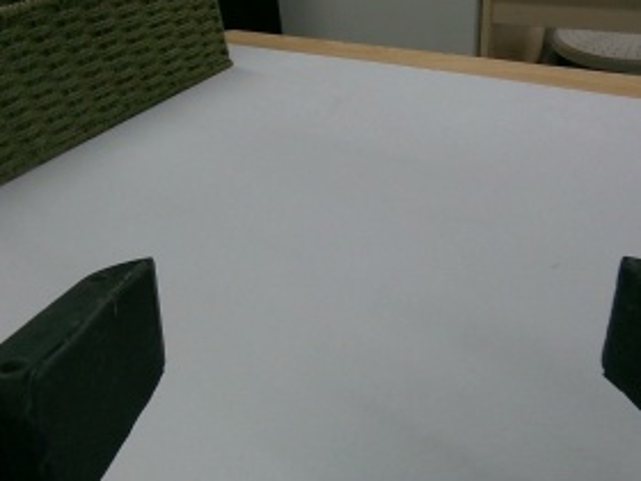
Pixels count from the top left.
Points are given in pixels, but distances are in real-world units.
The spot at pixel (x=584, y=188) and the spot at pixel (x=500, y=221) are 6.3cm apart.
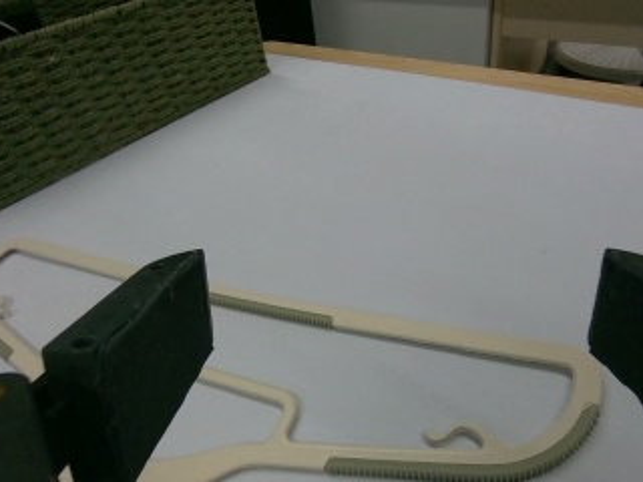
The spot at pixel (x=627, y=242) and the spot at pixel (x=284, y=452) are 22.9cm apart.
